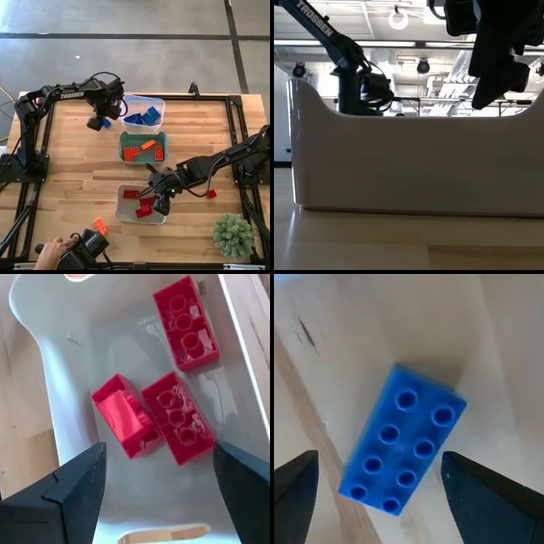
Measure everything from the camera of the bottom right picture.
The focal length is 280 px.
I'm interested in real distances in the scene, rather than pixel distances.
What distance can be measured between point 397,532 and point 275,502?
4.50 inches

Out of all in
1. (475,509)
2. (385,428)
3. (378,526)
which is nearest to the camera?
(475,509)

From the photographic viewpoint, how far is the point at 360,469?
0.396 feet

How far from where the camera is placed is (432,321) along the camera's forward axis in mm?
123

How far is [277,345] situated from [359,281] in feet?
0.15

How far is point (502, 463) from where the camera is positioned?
0.15m

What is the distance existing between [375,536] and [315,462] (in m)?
0.09

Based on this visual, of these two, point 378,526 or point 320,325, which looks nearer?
point 320,325

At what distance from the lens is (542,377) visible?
0.14 meters

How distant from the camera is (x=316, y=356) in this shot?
4.79 inches

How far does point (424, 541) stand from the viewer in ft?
0.53

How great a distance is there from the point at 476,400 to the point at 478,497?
2.41 inches

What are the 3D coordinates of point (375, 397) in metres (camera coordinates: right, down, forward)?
(-0.017, -0.006, 0.131)

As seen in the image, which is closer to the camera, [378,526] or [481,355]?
[481,355]

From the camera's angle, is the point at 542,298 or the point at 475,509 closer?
the point at 475,509

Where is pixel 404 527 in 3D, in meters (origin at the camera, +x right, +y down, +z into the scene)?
(-0.003, 0.069, 0.158)

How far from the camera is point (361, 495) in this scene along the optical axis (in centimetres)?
12.4

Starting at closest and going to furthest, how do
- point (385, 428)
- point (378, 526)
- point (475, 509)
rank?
point (475, 509)
point (385, 428)
point (378, 526)

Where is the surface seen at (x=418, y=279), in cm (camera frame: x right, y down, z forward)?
(0.3, -5.3, 11.7)

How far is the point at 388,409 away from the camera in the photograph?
0.11m

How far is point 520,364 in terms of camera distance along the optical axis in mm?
133

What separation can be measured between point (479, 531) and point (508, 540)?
13mm

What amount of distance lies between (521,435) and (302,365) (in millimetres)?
111
